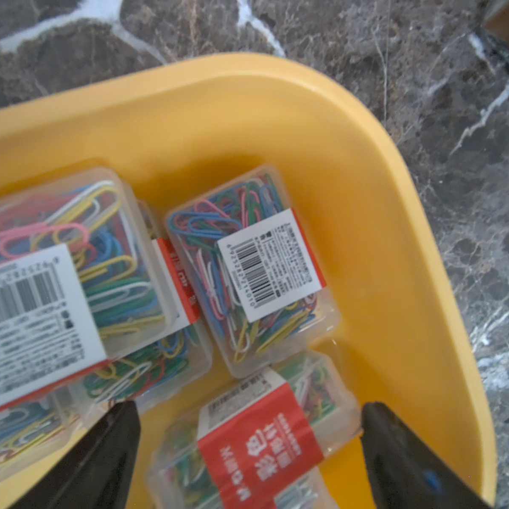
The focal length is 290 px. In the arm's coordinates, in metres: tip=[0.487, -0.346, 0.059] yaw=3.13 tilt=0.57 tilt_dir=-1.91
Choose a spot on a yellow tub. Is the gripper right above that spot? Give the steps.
Yellow tub: pixel (185, 124)
Where the gripper would land: (248, 415)
Gap right in the image ≈ -0.021 m
Gap up in the image ≈ 0.087 m
Image right, in the arm's axes = (cos(yaw), sin(yaw)) = (cos(3.13), sin(3.13)) = (-1.000, 0.012)
Image up, in the arm's axes = (-sin(yaw), cos(yaw)) = (-0.012, -1.000)
Move = gap right * image right + gap up * image up = -0.021 * (-1.000, 0.012) + 0.087 * (-0.012, -1.000) = (0.020, -0.087) m
Goal = tip + move = (0.487, -0.346) + (0.020, -0.087) = (0.507, -0.433) m
Distance to move = sqrt(0.020^2 + (-0.087)^2) = 0.089 m
Lined up (within 0.02 m)? 0.089 >= 0.02, so no
